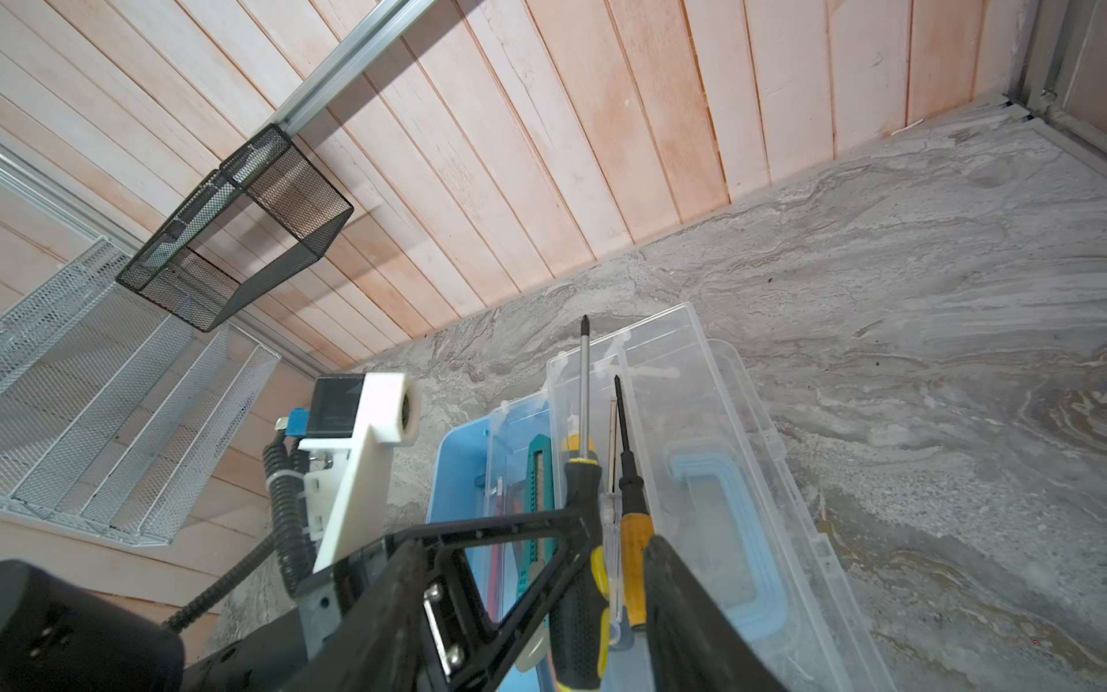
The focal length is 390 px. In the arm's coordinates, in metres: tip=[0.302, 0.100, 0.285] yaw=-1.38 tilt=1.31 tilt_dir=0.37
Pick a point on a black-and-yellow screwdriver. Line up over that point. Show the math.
Black-and-yellow screwdriver: at (636, 529)
Where the gripper would land: (748, 680)
Offset right in the picture ≈ -0.017 m
Offset up in the picture ≈ 0.055 m
Picture right, in the arm's axes = (cos(yaw), sin(yaw)) = (cos(-1.38), sin(-1.38)) = (0.190, -0.982)
Picture up, in the arm's axes = (-sin(yaw), cos(yaw)) = (0.982, 0.190)
Move = offset right × picture right + offset up × picture up = -0.017 × (0.190, -0.982) + 0.055 × (0.982, 0.190) = (0.051, 0.027) m
Target = tip + move = (0.302, 0.100) + (0.051, 0.027) = (0.353, 0.127) m
Length of the move = √(0.051² + 0.027²) = 0.058 m
Lined up before the move (within 0.02 m)? 0.058 ≥ 0.02, so no
